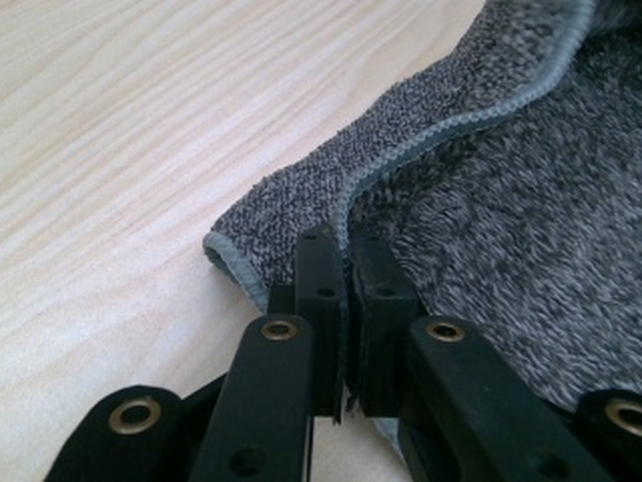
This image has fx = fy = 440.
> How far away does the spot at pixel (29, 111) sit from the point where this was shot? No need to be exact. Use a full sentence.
The scene depth at the spot at pixel (29, 111) is 17 centimeters.
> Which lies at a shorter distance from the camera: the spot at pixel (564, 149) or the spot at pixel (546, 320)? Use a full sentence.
Of the spot at pixel (564, 149) and the spot at pixel (546, 320), the camera is closer to the spot at pixel (546, 320).
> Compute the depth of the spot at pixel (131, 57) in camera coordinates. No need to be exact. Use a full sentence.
From where the picture was taken, the spot at pixel (131, 57) is about 19 centimeters away.
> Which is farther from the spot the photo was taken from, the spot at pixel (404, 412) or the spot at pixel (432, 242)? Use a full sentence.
Seen from the camera, of the spot at pixel (404, 412) and the spot at pixel (432, 242) the further one is the spot at pixel (432, 242).
